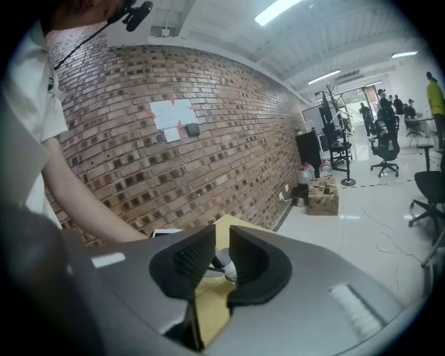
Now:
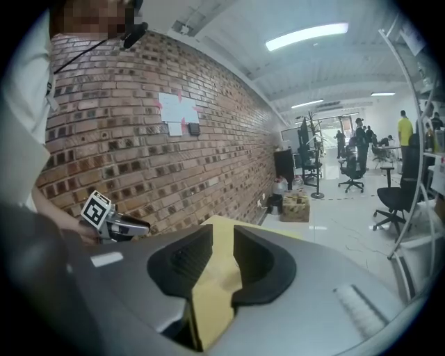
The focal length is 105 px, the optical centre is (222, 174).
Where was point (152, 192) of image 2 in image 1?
[158, 199]
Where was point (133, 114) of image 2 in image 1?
[130, 130]
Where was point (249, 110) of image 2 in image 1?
[259, 95]
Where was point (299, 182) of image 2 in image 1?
[327, 168]
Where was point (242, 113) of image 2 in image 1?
[249, 100]
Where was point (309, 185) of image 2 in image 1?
[339, 171]
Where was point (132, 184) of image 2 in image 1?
[139, 194]
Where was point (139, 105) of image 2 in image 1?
[133, 120]
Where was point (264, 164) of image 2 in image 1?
[285, 151]
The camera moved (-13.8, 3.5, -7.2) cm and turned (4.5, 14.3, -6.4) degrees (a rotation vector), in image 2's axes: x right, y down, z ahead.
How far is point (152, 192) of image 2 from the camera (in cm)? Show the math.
Match in image 1: (158, 199)
Lens distortion: too large to triangulate
Depth by eye ≈ 50.3 cm
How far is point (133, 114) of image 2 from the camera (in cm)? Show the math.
Match in image 1: (130, 130)
Lens distortion: too large to triangulate
Depth by eye ≈ 42.3 cm
